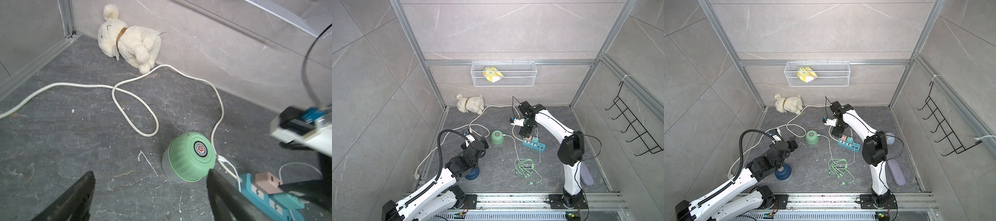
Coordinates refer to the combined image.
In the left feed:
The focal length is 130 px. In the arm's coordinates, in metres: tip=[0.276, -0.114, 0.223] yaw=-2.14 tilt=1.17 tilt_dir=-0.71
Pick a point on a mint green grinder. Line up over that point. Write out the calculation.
Mint green grinder: at (190, 156)
Going straight down, the gripper lands at: (118, 202)
Gap right in the picture ≈ 0.107 m
Gap up in the picture ≈ 0.060 m
Picture right, in the arm's axes = (cos(yaw), sin(yaw)) = (cos(-2.14), sin(-2.14)) = (-0.539, -0.842)
Picture up, in the arm's axes = (-sin(yaw), cos(yaw)) = (0.842, -0.539)
Move = gap right × picture right + gap up × picture up = 0.107 × (-0.539, -0.842) + 0.060 × (0.842, -0.539) = (-0.007, -0.122) m
Target = tip + move = (0.276, -0.114) + (-0.007, -0.122) = (0.269, -0.236) m
Distance to move = √((-0.007)² + (-0.122)²) = 0.122 m
Lined up before moving (within 0.02 m)? 0.122 ≥ 0.02, so no
